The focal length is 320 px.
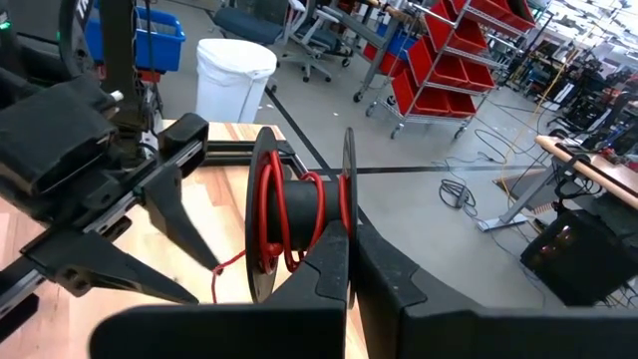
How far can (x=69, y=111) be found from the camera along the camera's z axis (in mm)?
164

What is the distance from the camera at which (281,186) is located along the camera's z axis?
0.388 feet

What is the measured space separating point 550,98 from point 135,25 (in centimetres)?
652.7

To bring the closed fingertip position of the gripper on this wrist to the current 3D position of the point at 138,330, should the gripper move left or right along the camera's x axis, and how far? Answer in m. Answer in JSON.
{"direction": "left", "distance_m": 0.030}

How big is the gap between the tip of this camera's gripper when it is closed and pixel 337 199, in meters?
0.016

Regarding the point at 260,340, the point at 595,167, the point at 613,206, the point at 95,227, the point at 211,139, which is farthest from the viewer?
the point at 613,206

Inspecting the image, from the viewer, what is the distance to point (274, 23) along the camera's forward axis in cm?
284.0

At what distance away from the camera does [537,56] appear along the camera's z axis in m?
5.348

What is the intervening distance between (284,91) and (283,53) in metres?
0.743

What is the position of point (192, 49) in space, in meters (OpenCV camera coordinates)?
(-1.236, -1.274, 3.108)

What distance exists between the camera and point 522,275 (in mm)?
2162

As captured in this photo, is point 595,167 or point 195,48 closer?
point 595,167

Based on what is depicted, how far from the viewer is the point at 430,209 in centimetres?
240.3

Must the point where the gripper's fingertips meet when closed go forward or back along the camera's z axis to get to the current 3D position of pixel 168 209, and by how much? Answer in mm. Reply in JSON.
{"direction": "forward", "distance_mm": 105}

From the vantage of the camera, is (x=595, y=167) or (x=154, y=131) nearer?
(x=154, y=131)

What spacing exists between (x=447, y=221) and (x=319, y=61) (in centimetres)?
282.5

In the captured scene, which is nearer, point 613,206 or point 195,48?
point 613,206

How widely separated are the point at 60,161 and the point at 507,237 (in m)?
2.851

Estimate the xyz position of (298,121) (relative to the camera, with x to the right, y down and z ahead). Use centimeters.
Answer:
(-18.9, -51.4, 277.9)

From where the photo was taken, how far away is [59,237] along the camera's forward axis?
0.179m

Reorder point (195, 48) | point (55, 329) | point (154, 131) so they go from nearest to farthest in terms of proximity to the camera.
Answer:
point (55, 329)
point (154, 131)
point (195, 48)

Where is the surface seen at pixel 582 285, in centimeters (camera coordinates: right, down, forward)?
(164.7, 65.8, 200.9)

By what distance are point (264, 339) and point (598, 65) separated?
661.0cm

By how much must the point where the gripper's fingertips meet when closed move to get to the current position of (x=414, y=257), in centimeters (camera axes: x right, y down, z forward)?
(54.9, 44.1, 181.9)

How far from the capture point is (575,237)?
2033 millimetres

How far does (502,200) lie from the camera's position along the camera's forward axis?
2.959m

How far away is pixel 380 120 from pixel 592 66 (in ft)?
12.950
